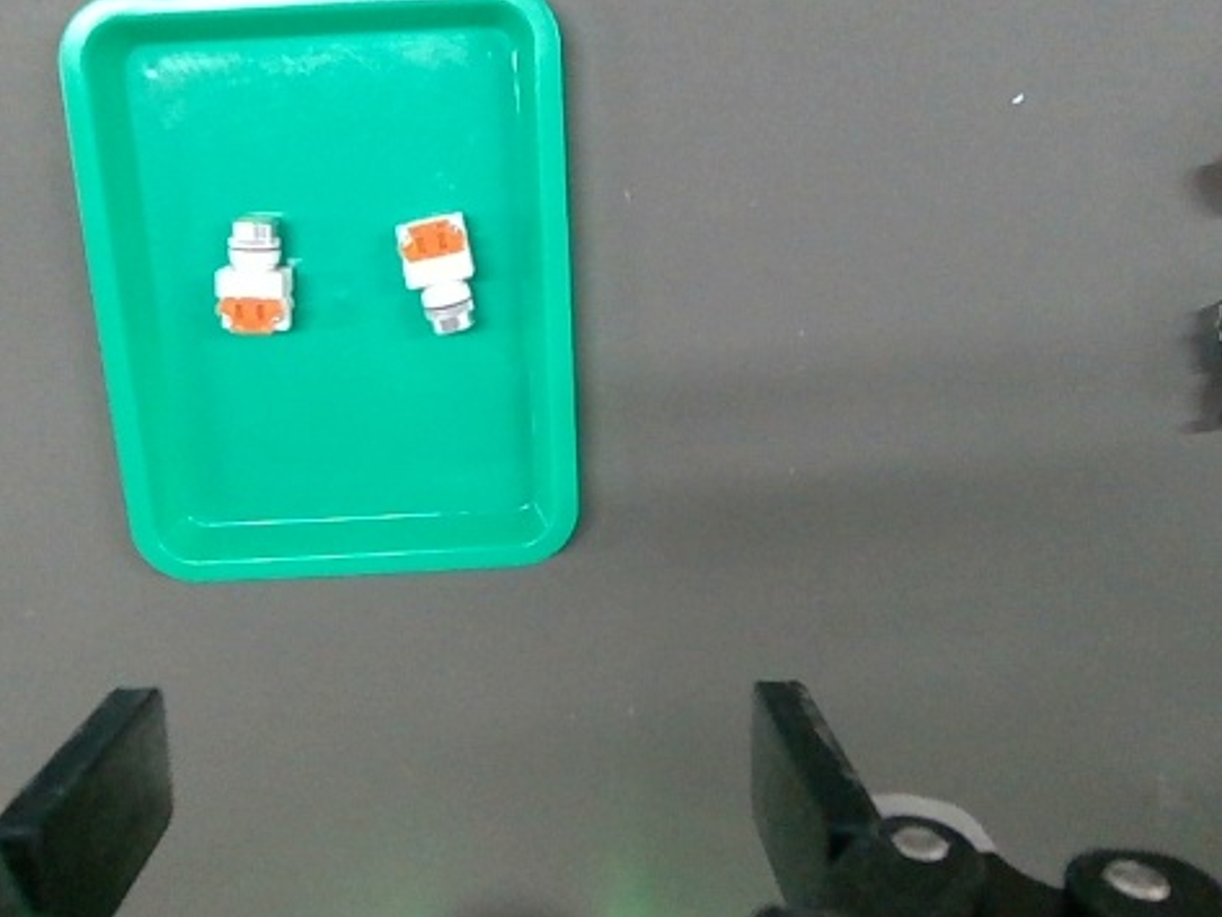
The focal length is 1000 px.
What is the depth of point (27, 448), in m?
0.603
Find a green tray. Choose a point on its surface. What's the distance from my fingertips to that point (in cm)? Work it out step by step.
Where the fingertips would meet: at (464, 751), depth ≈ 16.4 cm
Green tray: at (355, 440), depth ≈ 60.4 cm
Ahead = object depth − fingertip depth = 60.4 − 16.4 = 44.0 cm
Right of the fingertips ≈ -9.3 cm
Down from the fingertips ≈ -2.1 cm
Total distance = √(ahead² + right² + down²) = √(44.0² + (-9.3)² + (-2.1)²) = 45.0 cm
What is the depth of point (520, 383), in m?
0.596
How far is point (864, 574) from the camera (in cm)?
63.3
